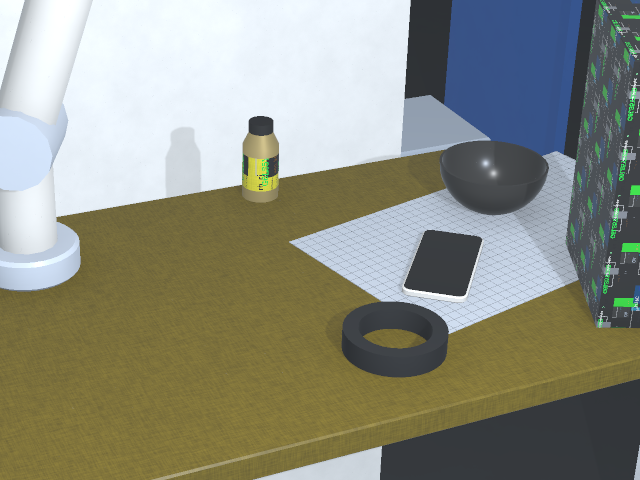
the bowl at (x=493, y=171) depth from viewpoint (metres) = 1.81
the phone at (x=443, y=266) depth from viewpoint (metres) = 1.61
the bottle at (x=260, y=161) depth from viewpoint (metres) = 1.73
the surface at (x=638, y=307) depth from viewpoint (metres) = 1.51
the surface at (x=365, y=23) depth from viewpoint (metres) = 2.08
